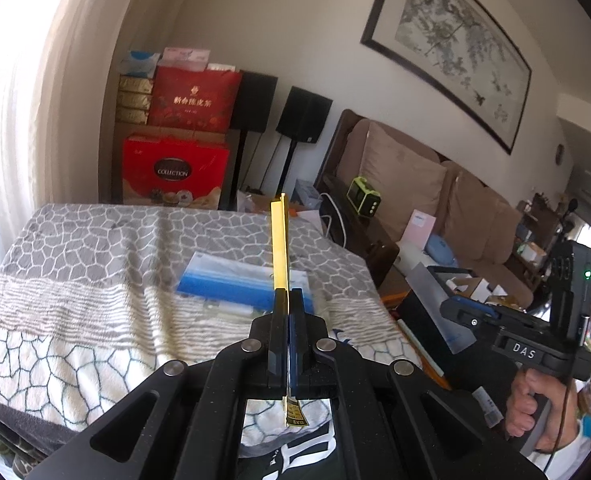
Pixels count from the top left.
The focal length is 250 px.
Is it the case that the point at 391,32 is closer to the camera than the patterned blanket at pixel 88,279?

No.

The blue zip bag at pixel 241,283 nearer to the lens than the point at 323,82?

Yes.

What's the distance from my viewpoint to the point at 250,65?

Around 0.906m.

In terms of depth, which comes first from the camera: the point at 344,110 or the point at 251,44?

The point at 251,44.

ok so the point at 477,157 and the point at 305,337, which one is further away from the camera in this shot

The point at 477,157.

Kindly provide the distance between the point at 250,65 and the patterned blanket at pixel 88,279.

Around 1.080m.

